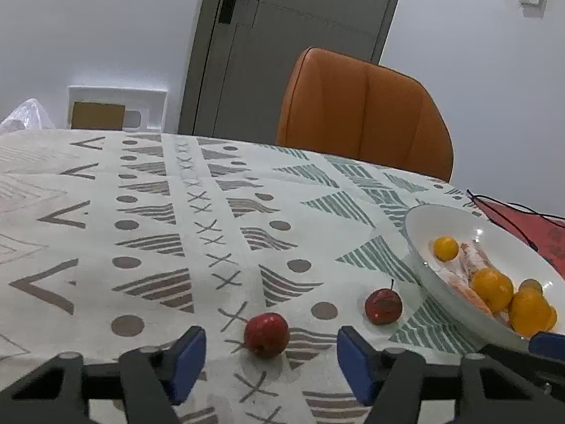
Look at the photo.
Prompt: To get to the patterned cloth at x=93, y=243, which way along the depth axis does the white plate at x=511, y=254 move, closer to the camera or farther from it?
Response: closer

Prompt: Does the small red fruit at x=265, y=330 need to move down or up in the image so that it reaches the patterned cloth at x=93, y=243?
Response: up

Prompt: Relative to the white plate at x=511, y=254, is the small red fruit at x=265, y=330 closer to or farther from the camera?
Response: closer

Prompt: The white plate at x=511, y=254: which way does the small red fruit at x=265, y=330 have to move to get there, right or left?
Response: right

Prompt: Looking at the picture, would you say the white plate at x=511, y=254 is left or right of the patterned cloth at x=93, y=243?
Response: right

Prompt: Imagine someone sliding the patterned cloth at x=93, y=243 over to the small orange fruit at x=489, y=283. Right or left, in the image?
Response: right

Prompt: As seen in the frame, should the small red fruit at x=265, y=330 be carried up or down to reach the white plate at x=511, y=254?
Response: up

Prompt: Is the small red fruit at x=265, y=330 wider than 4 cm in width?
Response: no

